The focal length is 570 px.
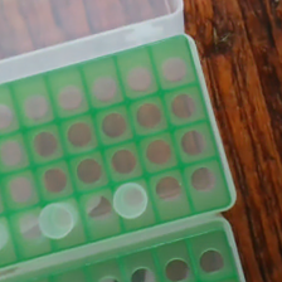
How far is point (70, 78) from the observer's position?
263 mm

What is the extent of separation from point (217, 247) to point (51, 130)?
94 mm

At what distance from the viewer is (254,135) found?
0.395m

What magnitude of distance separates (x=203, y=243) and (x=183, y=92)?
7.0 centimetres

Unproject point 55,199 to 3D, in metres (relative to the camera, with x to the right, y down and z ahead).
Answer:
(-0.039, 0.027, 0.262)

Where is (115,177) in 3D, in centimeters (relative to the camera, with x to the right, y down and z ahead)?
(-1.2, 1.6, 26.1)

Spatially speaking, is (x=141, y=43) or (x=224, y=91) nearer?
(x=141, y=43)

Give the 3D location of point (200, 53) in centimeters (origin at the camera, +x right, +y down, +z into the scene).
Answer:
(4.2, -6.1, 39.6)

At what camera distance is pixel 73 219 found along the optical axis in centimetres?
25.6

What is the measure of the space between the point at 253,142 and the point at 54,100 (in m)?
0.178

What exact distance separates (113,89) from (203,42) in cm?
15.2

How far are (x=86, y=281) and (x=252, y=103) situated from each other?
0.189 meters

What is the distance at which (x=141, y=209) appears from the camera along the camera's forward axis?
250mm

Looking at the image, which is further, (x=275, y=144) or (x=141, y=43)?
(x=275, y=144)

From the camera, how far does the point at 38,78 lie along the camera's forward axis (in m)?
0.264

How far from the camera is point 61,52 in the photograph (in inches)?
11.10

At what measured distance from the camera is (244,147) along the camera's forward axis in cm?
39.5

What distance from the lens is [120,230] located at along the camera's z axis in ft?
0.850

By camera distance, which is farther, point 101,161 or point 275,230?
point 275,230

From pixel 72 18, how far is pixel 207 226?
200mm

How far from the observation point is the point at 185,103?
0.260 metres
